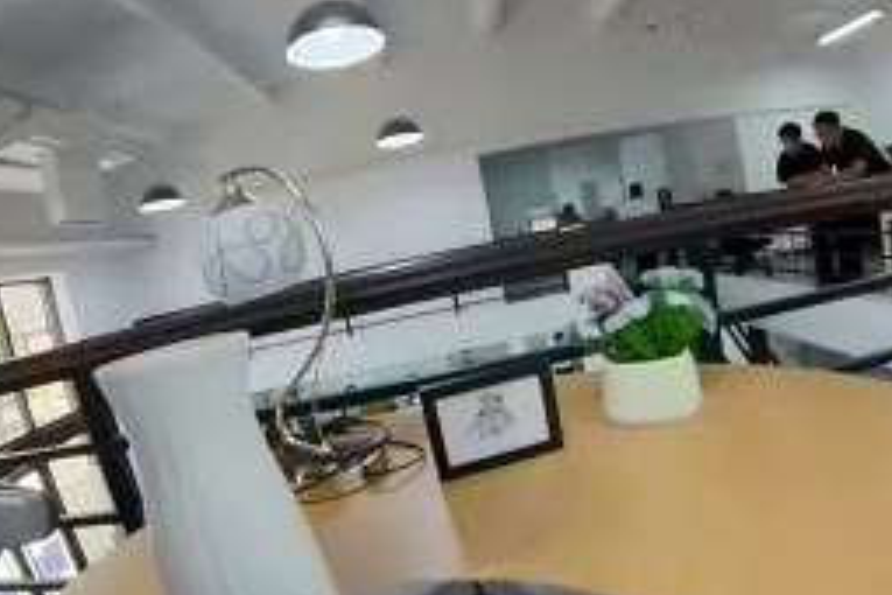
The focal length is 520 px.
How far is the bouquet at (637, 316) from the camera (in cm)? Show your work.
True span ≈ 16.8 cm
Opposite edges: (577, 325), (712, 306)
Span in the image = √((712 - 577)² + (325 - 306)²) = 136 px
Distance from the camera = focal length · true span / span in the image = 520 · 16.8 / 136 = 64.2 cm
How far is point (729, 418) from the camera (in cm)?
57.1
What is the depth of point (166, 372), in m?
0.212
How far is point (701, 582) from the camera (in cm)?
32.7
